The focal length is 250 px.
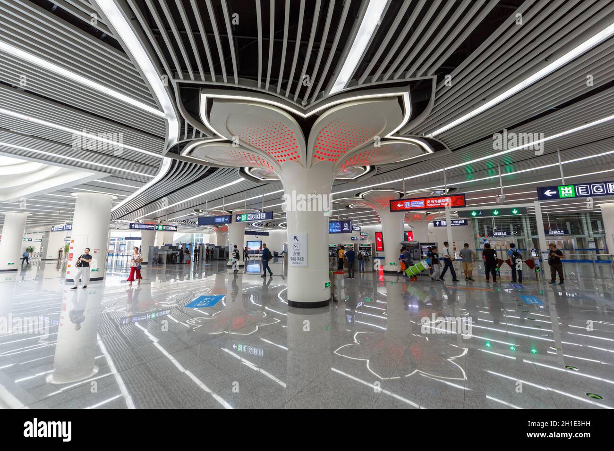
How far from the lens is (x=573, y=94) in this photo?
4.96 meters

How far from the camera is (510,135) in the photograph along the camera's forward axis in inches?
265

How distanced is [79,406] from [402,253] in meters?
12.6

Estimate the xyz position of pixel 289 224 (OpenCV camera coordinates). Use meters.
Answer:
(-0.46, -0.03, 6.53)

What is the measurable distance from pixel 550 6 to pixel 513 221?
28.4m

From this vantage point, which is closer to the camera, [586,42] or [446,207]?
[586,42]

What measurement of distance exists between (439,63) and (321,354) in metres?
4.71

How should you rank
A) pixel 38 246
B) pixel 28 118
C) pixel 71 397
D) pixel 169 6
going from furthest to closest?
pixel 38 246 → pixel 28 118 → pixel 169 6 → pixel 71 397

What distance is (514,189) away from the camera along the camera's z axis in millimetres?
13055

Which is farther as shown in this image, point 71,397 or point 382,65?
point 382,65

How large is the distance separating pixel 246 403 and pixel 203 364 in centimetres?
104

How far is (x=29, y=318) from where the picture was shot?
5090 millimetres

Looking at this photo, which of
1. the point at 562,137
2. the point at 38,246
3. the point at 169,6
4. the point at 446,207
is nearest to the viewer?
the point at 169,6

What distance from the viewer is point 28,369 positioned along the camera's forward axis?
2836 mm

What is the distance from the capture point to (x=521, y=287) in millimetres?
8664

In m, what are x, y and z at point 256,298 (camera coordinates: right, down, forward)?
(-1.43, 2.08, 7.09)

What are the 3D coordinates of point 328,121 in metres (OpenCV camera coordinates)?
(0.45, -2.20, 5.30)

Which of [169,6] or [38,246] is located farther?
[38,246]

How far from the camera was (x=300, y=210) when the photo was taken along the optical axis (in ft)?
20.7

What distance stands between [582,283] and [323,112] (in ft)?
39.1

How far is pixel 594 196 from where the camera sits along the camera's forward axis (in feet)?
25.8

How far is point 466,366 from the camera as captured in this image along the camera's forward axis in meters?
2.84

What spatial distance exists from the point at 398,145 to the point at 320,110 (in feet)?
8.92
